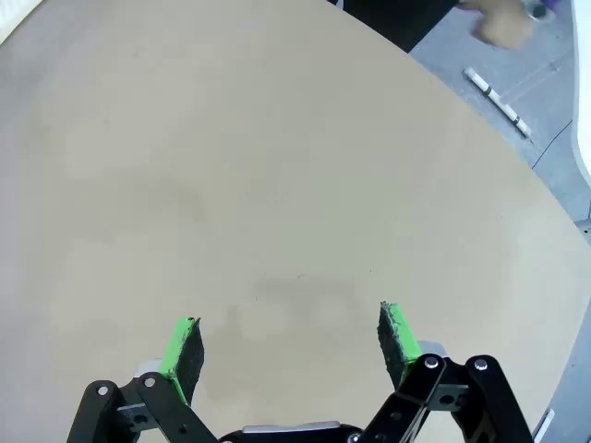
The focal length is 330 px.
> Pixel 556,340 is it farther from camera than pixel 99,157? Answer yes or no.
yes
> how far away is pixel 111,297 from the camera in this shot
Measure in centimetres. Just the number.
23.8
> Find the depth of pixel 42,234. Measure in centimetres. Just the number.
23.2
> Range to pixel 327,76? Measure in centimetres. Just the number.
29.3
